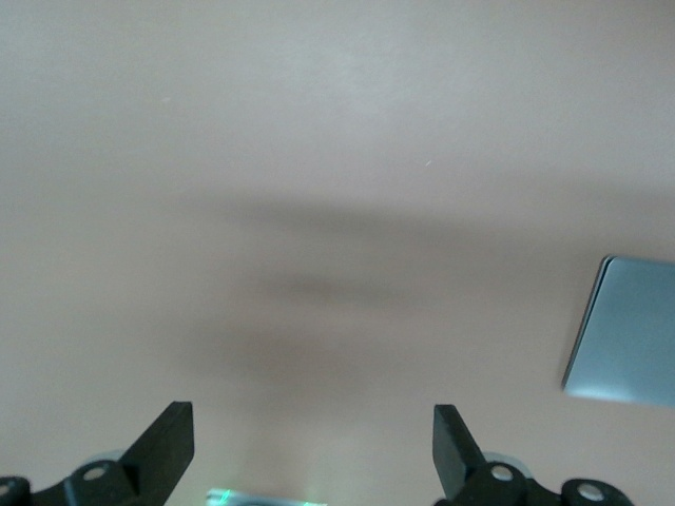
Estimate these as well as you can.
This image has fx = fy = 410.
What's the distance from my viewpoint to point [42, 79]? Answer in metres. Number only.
0.493
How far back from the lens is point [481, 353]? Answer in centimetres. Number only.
57.7
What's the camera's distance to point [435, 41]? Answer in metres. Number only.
0.465
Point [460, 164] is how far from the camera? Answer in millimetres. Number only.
504
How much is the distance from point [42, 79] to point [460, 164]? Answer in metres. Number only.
0.520
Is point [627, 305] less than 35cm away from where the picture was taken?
no
